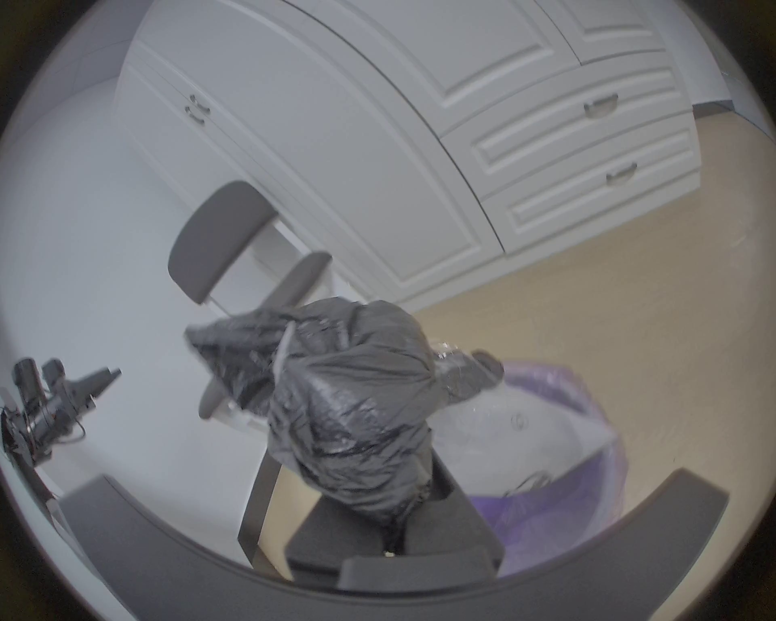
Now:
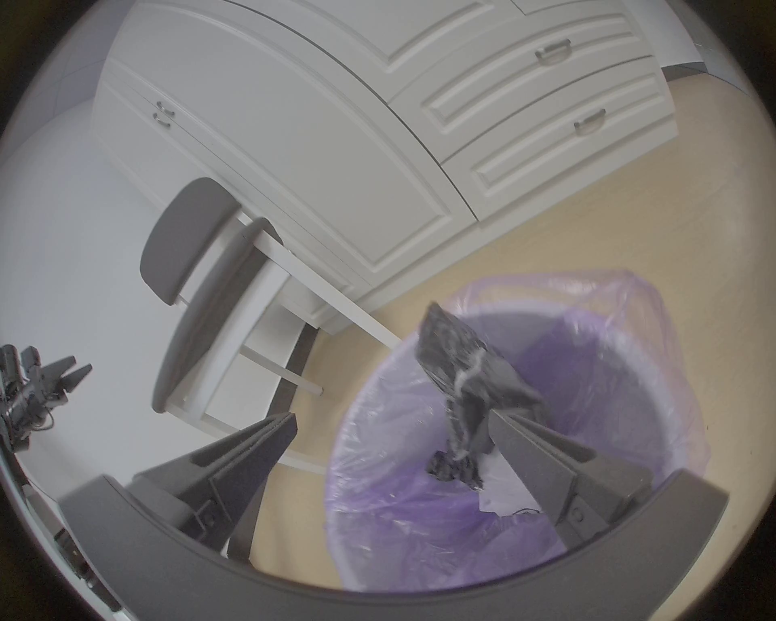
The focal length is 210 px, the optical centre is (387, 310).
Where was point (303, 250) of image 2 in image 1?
[336, 261]
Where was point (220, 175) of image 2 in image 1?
[258, 181]
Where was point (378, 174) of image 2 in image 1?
[419, 202]
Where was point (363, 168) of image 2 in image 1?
[406, 194]
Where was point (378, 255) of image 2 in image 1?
[408, 273]
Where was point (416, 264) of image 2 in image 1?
[441, 284]
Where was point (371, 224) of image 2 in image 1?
[406, 246]
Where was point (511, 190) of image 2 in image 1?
[538, 229]
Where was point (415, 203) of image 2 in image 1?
[450, 231]
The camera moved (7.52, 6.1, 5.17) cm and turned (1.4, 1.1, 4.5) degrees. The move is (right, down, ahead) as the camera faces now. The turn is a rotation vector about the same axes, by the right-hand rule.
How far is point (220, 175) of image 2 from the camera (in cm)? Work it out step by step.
Same point in image 1: (258, 181)
Lens distortion: too large to triangulate
Depth ≈ 46.2 cm
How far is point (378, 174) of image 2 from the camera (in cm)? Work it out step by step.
Same point in image 1: (419, 202)
Lens distortion: too large to triangulate
Depth ≈ 46.1 cm
